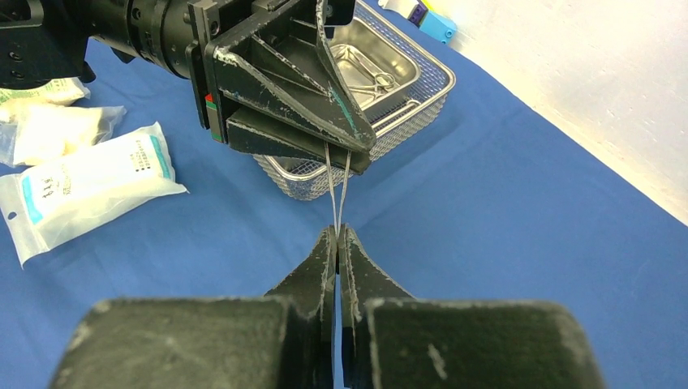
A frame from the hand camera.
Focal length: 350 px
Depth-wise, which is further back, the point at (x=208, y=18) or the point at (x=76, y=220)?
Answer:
the point at (x=76, y=220)
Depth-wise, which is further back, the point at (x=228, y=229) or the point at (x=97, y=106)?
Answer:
the point at (x=97, y=106)
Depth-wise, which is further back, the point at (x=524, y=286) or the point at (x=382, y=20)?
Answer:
the point at (x=382, y=20)
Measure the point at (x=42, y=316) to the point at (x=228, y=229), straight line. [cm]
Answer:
17.6 cm
